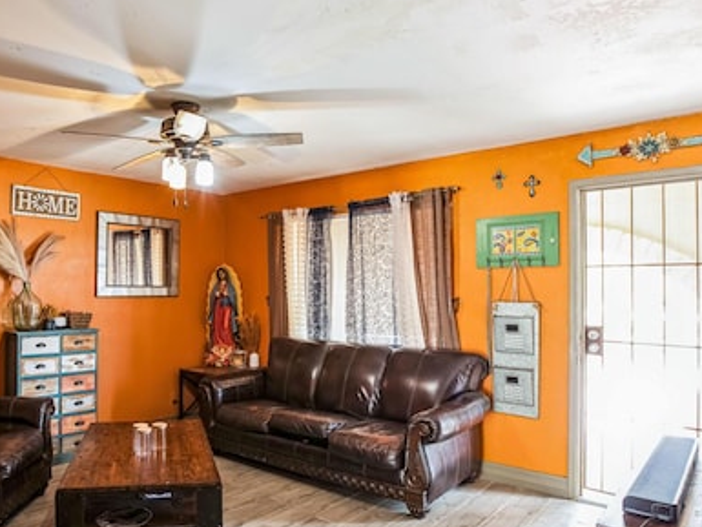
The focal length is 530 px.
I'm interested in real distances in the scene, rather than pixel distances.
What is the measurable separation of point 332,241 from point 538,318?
6.23 ft

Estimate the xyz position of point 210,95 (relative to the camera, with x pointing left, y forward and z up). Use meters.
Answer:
(0.76, 2.81, 0.89)

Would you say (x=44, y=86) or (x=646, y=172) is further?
(x=646, y=172)

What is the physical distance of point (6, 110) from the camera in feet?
9.51

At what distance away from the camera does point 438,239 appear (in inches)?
170

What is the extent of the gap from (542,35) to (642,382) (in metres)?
2.63

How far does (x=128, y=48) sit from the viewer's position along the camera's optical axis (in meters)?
2.22

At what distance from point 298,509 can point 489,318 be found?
6.50ft

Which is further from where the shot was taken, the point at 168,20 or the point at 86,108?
the point at 86,108

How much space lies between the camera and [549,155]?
3976 mm

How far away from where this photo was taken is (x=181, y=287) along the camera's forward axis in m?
5.28

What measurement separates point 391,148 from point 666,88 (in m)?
1.70

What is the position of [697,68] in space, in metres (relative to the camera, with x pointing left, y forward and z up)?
(-1.61, 2.87, 0.91)

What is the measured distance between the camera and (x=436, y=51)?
98.1 inches

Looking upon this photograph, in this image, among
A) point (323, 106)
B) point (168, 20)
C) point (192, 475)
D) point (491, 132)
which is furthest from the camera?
point (491, 132)

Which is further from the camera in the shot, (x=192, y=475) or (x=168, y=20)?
(x=192, y=475)

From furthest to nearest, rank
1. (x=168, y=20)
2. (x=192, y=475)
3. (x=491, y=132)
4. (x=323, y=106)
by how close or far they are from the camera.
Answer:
1. (x=491, y=132)
2. (x=323, y=106)
3. (x=192, y=475)
4. (x=168, y=20)

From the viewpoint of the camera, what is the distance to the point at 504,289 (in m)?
4.11

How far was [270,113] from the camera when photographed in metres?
3.18

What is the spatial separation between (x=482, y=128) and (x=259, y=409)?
2.58 m

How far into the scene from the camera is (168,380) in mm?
5060

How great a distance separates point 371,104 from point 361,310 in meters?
2.07

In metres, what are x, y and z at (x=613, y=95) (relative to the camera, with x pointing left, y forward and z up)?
(-1.38, 3.18, 0.89)
